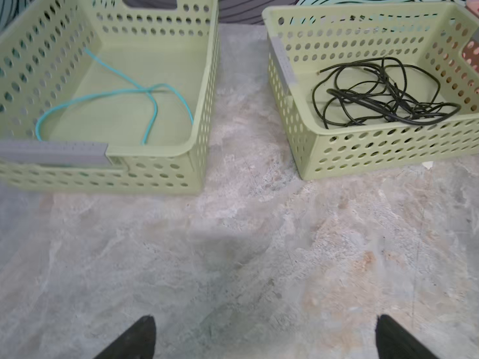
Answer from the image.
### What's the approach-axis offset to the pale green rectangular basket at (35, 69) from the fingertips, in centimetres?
Approximately 22.3 centimetres

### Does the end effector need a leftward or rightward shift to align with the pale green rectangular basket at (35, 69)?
Left

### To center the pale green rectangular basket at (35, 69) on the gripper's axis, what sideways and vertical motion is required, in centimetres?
Left: 26.1 centimetres and up: 10.0 centimetres

